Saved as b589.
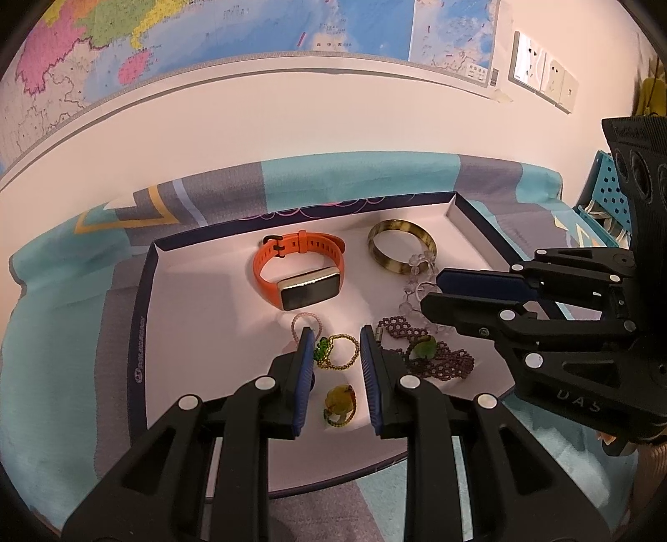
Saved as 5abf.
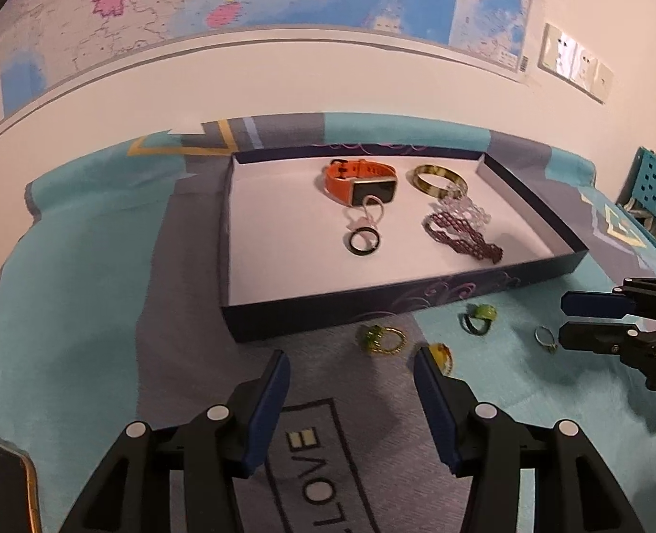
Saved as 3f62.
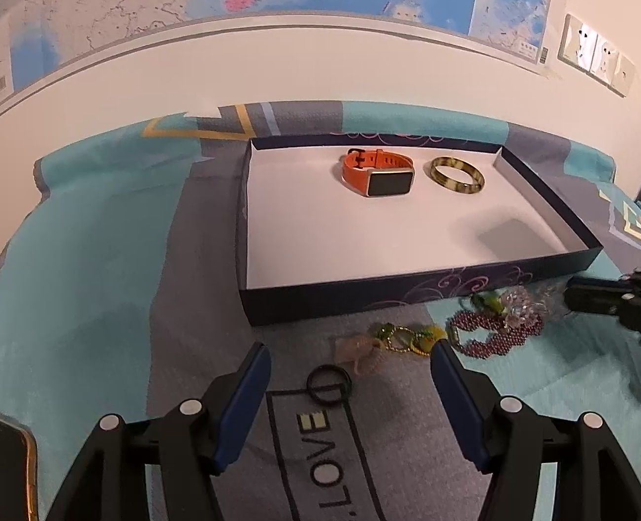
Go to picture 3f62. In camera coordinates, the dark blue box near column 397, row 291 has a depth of 6.4in.
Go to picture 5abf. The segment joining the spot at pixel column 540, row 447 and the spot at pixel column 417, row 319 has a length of 4.7in.
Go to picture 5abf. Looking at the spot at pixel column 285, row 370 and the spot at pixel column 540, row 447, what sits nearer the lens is the spot at pixel column 540, row 447.
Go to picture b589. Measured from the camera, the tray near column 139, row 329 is 4.9in away.
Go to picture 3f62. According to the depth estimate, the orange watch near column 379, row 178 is 9.4in from the camera.
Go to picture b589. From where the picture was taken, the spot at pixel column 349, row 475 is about 3.3in away.
